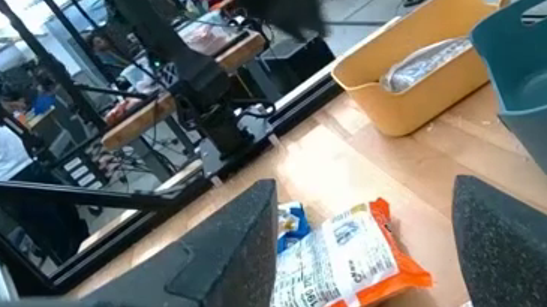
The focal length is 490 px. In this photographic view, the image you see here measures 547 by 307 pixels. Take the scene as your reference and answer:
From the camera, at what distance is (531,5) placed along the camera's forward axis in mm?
423

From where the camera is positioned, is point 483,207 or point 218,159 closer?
point 483,207

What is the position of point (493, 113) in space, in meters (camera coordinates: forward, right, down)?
(0.455, 0.215, -0.039)

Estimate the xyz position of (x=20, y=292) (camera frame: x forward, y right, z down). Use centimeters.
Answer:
(76.0, -36.8, 20.2)

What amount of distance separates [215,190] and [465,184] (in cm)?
67.2

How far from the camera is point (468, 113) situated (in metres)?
0.482

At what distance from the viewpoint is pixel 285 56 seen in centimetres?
252.7

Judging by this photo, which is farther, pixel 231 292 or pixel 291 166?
pixel 291 166

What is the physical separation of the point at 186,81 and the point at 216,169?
0.148 metres

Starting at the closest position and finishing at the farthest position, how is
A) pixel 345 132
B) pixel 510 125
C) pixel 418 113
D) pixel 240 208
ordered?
pixel 240 208 < pixel 510 125 < pixel 418 113 < pixel 345 132

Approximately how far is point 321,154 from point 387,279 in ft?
1.099

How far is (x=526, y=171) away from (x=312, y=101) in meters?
0.450

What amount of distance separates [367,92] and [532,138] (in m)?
0.231

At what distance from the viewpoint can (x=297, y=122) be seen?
2.556 ft

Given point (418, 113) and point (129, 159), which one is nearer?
point (418, 113)

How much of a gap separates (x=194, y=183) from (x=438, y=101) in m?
0.423

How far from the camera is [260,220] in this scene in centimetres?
8.9

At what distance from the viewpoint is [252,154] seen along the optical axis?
0.771 meters

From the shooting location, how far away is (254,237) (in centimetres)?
8.7

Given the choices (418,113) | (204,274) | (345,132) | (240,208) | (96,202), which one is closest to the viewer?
(204,274)

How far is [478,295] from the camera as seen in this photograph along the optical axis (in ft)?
0.289

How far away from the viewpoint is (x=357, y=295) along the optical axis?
0.299 meters

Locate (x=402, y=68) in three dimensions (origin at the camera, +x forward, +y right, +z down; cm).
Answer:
(55.7, 15.3, -10.1)
